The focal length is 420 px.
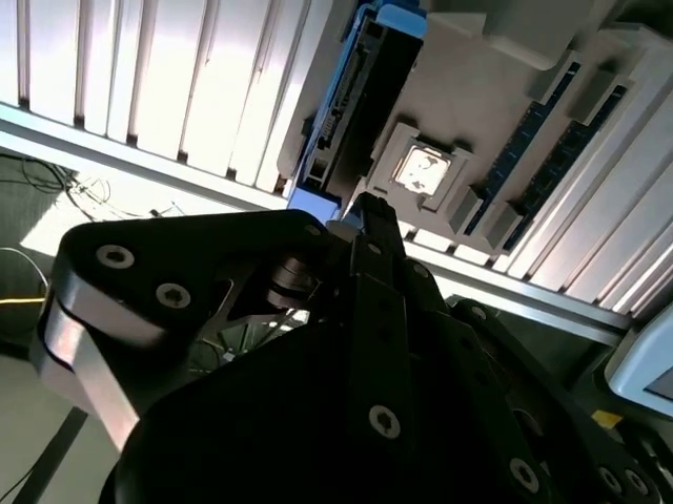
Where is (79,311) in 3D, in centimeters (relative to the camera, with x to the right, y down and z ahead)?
(-4.5, 1.1, 7.2)

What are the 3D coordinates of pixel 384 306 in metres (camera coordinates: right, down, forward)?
(0.011, 0.013, 0.094)

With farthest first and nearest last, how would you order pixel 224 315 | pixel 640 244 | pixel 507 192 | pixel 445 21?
pixel 640 244 → pixel 507 192 → pixel 445 21 → pixel 224 315

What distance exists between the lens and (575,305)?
400 millimetres

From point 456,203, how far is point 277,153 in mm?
149

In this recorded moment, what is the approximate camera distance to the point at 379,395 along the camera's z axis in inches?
2.76

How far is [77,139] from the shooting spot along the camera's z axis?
32.0 centimetres

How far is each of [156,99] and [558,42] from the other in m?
0.267

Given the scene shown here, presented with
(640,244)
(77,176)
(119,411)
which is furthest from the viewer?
(77,176)

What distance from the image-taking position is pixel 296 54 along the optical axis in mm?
291

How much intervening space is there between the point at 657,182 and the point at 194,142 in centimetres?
37.4

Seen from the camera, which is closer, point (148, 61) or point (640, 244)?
point (148, 61)

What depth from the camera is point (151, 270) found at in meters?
0.077

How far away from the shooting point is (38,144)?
32.1cm

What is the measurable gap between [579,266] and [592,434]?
0.333 metres

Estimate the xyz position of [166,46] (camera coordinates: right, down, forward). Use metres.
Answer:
(-0.118, -0.142, 0.288)

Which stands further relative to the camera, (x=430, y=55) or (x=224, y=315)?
(x=430, y=55)

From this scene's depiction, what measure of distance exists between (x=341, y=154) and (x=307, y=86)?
0.154m

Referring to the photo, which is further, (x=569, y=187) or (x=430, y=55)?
(x=569, y=187)

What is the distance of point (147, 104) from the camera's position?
0.308 metres

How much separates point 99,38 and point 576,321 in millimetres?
477

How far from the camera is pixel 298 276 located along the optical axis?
0.112 metres

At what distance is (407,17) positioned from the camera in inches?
5.28
